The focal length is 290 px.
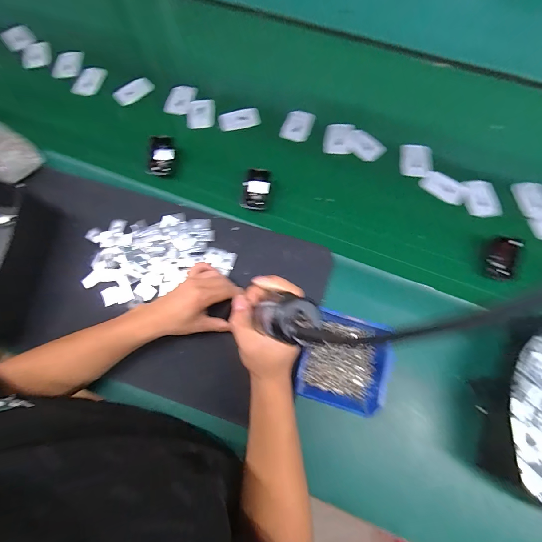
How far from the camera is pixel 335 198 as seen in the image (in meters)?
0.53

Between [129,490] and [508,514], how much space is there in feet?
1.54

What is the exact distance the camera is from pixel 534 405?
14.84 inches

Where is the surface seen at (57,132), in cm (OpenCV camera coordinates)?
(-44.2, -28.8, 58.7)

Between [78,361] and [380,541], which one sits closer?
[78,361]

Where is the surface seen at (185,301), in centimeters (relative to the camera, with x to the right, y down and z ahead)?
(-11.7, 4.2, 38.8)

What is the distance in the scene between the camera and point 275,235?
0.49m

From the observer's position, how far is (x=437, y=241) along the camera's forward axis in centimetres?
49.8

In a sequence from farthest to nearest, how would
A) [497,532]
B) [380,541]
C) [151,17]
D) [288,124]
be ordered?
[380,541] → [151,17] → [288,124] → [497,532]

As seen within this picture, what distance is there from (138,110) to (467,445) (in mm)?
841

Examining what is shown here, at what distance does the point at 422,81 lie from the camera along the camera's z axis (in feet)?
2.27

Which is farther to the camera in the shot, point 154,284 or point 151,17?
point 151,17

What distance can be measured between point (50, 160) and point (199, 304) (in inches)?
16.79

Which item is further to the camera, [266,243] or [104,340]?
[266,243]

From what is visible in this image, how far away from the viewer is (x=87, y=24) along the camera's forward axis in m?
0.81

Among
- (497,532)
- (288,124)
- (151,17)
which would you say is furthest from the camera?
(151,17)

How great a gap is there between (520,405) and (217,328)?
420mm

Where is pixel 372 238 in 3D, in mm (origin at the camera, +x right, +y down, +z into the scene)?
(177, -57, 501)

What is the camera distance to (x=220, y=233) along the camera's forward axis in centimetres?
49.0

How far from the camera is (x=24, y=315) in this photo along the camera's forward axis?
16.71 inches

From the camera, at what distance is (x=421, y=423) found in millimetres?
429

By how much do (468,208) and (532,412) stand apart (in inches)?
12.94

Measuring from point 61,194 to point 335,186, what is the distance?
483mm
